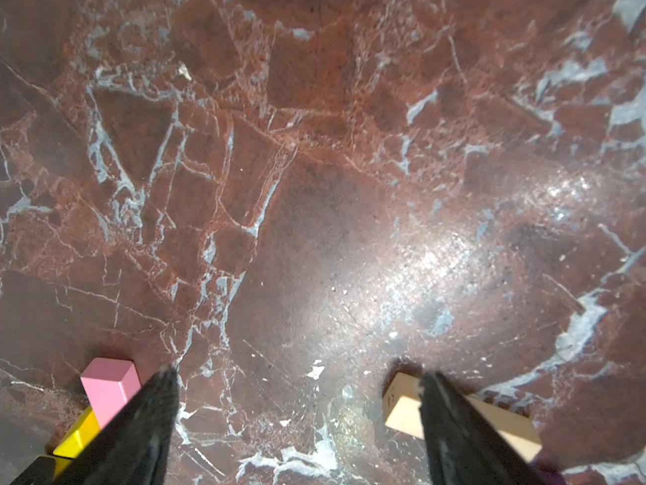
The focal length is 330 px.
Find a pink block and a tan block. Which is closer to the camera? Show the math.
Pink block: at (109, 378), depth ~ 21.5 cm
Tan block: at (512, 425), depth ~ 17.9 cm
Compare the depths: 17.9 < 21.5
Answer: tan block
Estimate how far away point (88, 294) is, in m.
0.211
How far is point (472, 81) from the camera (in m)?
0.131
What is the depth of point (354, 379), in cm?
19.8
